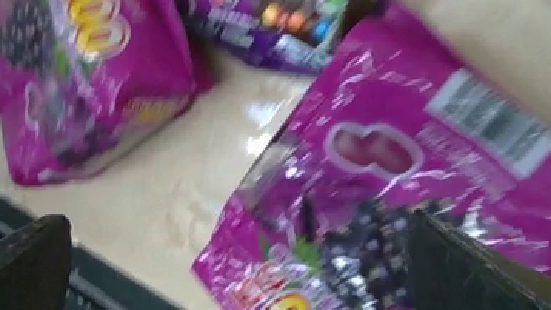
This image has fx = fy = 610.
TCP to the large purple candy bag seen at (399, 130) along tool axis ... 3.2 inches.
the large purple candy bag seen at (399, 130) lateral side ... Right.
